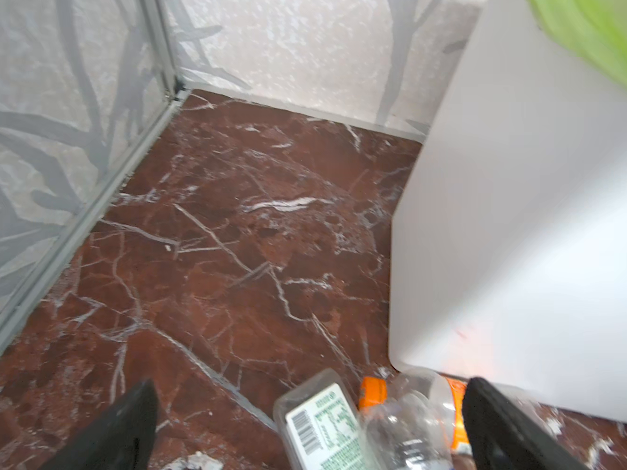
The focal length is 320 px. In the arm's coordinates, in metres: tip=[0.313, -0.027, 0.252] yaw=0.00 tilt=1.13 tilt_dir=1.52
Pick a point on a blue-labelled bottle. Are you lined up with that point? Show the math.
Blue-labelled bottle: at (408, 446)
Spot straight below the gripper: (278, 456)
Offset right in the image ≈ 0.085 m
Offset up in the image ≈ 0.000 m
Image right, in the arm's axes = (cos(yaw), sin(yaw)) = (cos(0.00), sin(0.00)) = (1.000, 0.000)
Image up, in the arm's axes = (-sin(yaw), cos(yaw)) = (0.000, 1.000)
Move = offset right × image right + offset up × image up = 0.085 × (1.000, 0.000) + 0.000 × (0.000, 1.000) = (0.085, 0.000) m
New position = tip + move = (0.313, -0.027) + (0.085, 0.000) = (0.398, -0.027) m
Length of the move = √(0.085² + 0.000²) = 0.085 m
Lined up (within 0.02 m)? 0.085 ≥ 0.02, so no
